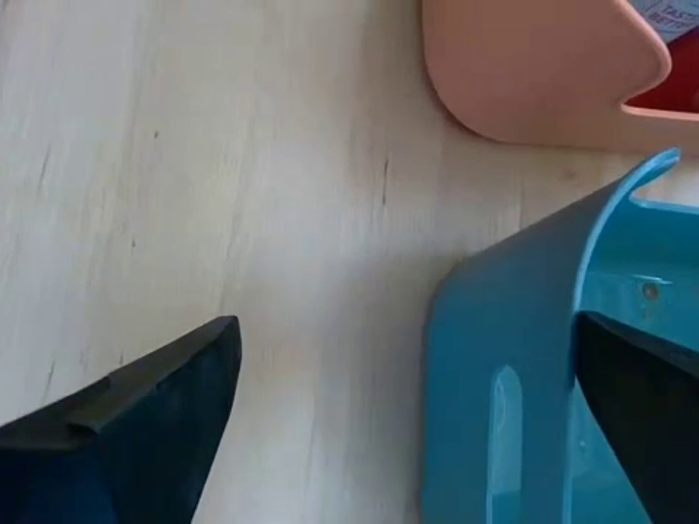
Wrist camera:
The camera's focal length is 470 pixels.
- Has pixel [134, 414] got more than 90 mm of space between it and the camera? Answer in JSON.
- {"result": false}
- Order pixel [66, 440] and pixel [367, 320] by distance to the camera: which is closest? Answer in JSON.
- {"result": "pixel [66, 440]"}
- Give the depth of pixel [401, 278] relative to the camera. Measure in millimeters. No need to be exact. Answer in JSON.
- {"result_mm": 222}
